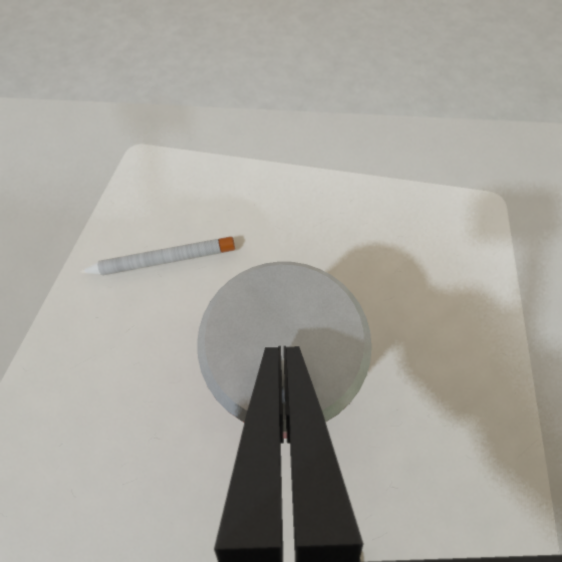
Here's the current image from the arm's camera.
* **farther one between the can @ x=282, y=319 and the marker @ x=162, y=256:** the marker
* **depth of the point at x=245, y=146:** 34 cm
* **the point at x=316, y=2 depth value:** 189 cm
* **the point at x=550, y=341 distance from viewpoint:** 25 cm
* **the point at x=191, y=254 camera distance:** 27 cm
* **estimated depth of the point at x=326, y=43:** 171 cm
* **viewer distance to the point at x=428, y=227:** 30 cm
